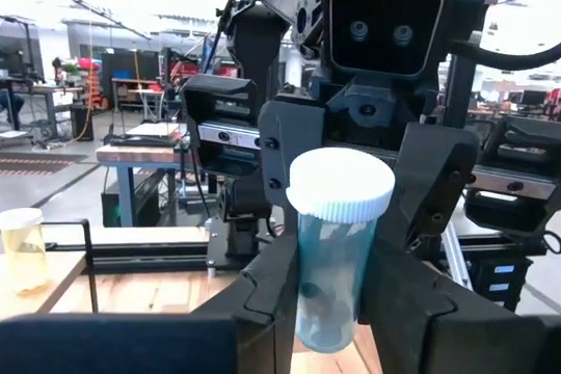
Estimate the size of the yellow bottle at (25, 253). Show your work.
Physical size ≈ 6.4 cm
Opposite edges: (17, 209), (33, 289)
Size in the image = √((33 − 17)² + (289 − 209)²) = 82 px
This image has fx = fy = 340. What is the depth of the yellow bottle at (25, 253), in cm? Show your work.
Distance = focal length × physical size / size in the image = 340 × 6.4 / 82 = 26.5 cm
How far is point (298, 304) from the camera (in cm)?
10.1
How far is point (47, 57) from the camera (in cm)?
462.8
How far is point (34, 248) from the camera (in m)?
0.26
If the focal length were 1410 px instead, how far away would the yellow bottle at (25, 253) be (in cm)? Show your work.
Distance = focal length × physical size / size in the image = 1410 × 6.4 / 82 = 110.0 cm
